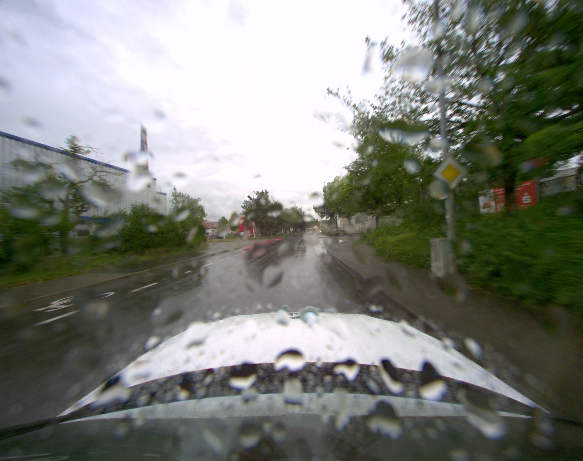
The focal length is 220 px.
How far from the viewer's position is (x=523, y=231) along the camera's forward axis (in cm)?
432

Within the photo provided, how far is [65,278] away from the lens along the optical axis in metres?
7.09

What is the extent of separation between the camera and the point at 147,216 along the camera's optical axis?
12565 mm

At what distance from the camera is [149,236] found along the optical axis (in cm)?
1243

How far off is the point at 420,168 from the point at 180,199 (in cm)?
2733

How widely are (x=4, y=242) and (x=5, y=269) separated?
1.00 m

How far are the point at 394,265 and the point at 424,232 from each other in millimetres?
1500

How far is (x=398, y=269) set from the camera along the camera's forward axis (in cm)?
700

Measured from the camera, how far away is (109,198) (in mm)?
11953

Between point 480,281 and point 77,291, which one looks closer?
point 480,281

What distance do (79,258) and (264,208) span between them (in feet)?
106

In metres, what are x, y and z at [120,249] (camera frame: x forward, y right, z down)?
(11.86, -9.50, 1.09)

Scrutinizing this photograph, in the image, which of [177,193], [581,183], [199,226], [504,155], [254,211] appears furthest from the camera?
[254,211]

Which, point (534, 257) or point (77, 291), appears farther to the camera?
point (77, 291)

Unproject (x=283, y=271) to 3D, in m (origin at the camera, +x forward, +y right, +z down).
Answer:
(8.14, -0.44, 1.56)

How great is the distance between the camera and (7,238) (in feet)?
23.7

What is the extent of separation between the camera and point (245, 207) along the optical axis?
42636 millimetres

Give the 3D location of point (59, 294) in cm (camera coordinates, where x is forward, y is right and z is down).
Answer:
(545, -590, 162)

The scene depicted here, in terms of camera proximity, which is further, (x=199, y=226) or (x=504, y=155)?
(x=199, y=226)

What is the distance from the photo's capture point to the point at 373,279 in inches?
233

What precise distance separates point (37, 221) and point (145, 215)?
5.60 metres

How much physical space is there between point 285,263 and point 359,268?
12.1ft

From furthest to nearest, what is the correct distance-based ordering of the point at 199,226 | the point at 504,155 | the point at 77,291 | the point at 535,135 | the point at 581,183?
1. the point at 199,226
2. the point at 581,183
3. the point at 77,291
4. the point at 504,155
5. the point at 535,135
